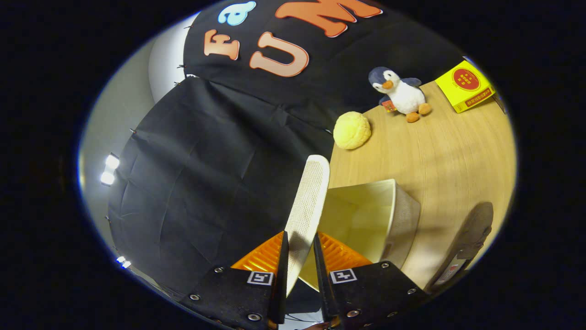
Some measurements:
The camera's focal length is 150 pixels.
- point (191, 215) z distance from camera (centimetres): 64
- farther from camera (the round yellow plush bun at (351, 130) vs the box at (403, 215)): round yellow plush bun
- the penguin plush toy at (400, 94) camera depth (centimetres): 31
